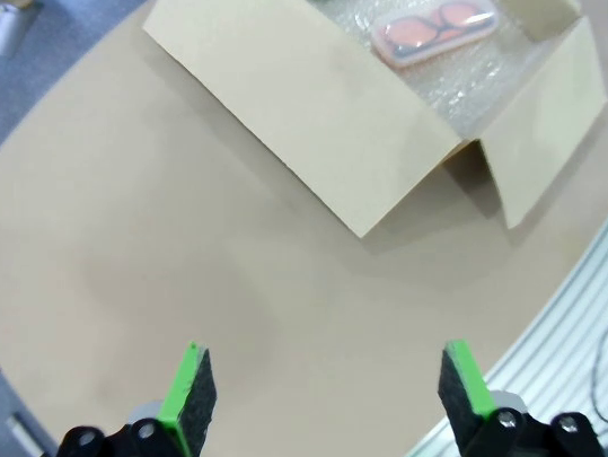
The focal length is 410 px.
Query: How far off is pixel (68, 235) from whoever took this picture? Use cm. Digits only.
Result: 40.2
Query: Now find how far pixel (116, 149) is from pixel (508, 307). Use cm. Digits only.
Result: 46.0
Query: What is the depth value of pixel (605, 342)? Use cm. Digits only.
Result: 53.2
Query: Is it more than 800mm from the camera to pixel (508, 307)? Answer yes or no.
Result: no
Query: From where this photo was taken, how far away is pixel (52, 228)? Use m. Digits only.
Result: 0.403
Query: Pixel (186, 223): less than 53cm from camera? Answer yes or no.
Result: yes
